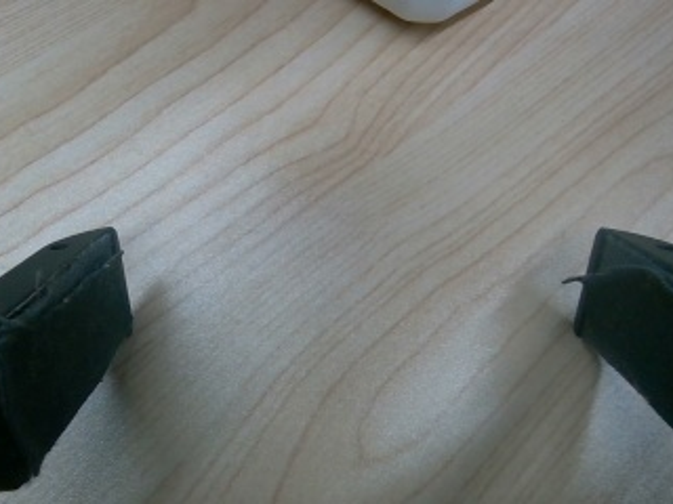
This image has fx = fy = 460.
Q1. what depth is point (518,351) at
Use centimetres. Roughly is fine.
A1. 10 centimetres

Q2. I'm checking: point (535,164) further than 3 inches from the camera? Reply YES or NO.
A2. YES

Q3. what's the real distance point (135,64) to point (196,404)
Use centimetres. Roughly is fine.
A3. 10 centimetres

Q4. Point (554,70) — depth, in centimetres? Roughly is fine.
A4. 13 centimetres

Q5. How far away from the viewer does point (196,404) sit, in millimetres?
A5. 93 millimetres

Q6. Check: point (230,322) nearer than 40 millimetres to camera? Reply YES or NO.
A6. NO

